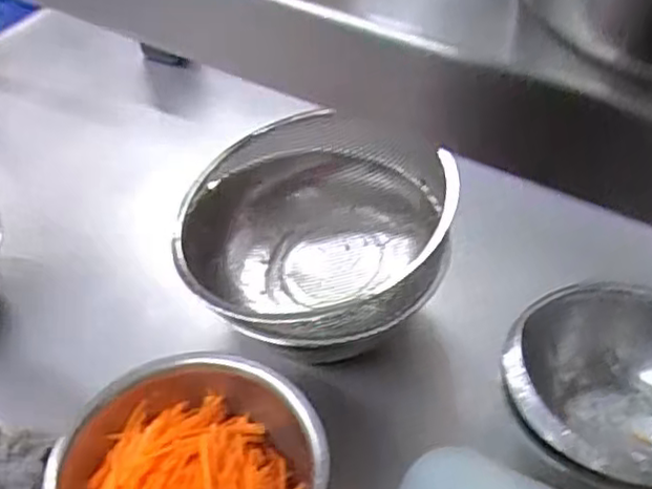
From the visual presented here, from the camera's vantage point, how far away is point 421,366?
599 mm

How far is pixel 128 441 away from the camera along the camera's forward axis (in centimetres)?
51.0

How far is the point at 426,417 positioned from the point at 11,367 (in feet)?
1.20

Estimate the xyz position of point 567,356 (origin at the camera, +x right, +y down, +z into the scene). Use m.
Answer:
(0.191, 0.089, 0.564)

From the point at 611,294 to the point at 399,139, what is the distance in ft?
0.71

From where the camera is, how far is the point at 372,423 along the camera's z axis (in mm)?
614

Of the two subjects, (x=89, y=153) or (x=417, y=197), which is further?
(x=89, y=153)

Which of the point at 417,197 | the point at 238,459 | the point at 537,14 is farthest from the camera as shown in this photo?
the point at 417,197

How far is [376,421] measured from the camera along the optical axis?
2.010 ft

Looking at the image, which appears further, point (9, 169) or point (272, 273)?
point (9, 169)

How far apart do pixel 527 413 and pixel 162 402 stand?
26.1cm

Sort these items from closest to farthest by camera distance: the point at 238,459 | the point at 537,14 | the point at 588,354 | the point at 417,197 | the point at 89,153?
the point at 537,14, the point at 238,459, the point at 588,354, the point at 417,197, the point at 89,153

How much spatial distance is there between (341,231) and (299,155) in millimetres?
77

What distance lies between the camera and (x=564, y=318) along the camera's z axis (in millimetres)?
557

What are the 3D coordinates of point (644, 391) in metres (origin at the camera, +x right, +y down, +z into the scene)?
(0.251, 0.116, 0.560)

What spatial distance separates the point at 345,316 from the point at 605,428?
0.22 metres

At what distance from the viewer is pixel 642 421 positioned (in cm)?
54.7

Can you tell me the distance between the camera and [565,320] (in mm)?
557

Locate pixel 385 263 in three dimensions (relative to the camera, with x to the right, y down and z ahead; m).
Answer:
(0.050, 0.016, 0.604)

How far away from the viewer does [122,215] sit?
3.288ft

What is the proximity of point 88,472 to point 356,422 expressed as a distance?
0.22 meters

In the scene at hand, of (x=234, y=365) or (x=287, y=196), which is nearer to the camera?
(x=234, y=365)

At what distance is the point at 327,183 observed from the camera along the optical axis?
664 millimetres
